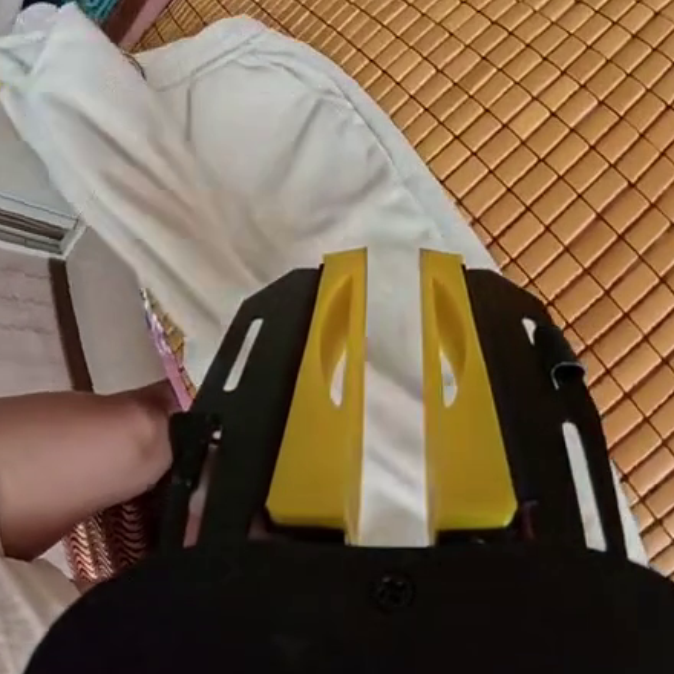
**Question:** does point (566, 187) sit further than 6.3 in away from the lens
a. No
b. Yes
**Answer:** b

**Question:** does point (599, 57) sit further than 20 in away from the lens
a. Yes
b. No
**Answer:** b

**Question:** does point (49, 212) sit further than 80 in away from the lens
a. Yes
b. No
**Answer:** b

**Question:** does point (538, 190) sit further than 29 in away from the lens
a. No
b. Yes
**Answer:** a

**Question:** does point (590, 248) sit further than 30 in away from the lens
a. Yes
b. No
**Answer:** b

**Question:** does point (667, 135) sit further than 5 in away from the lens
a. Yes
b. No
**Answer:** a

